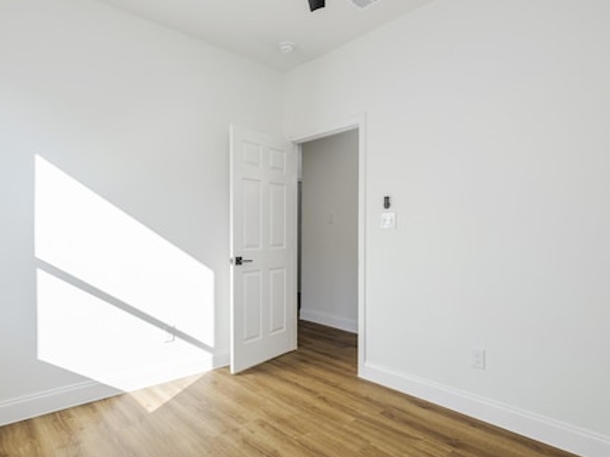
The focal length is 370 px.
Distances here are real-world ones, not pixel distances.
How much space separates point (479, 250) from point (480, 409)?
3.36 feet

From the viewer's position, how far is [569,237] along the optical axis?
2.30 metres

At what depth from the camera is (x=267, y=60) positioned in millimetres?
3630

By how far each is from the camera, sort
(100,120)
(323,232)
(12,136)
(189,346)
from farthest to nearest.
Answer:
(323,232), (189,346), (100,120), (12,136)

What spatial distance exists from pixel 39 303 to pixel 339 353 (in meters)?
2.68

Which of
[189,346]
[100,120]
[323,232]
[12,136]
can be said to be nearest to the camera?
[12,136]

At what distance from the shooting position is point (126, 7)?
105 inches

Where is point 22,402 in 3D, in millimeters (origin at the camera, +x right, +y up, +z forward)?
(-1809, -1108, 2160)

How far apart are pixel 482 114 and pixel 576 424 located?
74.5 inches

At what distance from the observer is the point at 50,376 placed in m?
2.29

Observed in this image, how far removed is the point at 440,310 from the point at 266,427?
1445mm

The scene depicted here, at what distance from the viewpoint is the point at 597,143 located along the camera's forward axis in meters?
2.22

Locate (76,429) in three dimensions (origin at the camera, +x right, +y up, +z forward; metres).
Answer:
(-1.41, -1.23, 2.12)

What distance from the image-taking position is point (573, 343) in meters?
2.29

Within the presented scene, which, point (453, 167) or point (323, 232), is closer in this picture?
point (453, 167)

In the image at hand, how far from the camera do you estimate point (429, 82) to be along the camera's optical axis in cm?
286

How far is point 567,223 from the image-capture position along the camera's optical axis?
7.57ft

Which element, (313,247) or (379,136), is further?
(313,247)

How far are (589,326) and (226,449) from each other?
209 cm

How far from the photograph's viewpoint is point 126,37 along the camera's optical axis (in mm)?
2699

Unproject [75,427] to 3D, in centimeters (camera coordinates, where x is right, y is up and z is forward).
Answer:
(-143, -123, 213)

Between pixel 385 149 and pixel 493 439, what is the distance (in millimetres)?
2065

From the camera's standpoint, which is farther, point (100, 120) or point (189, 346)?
point (189, 346)
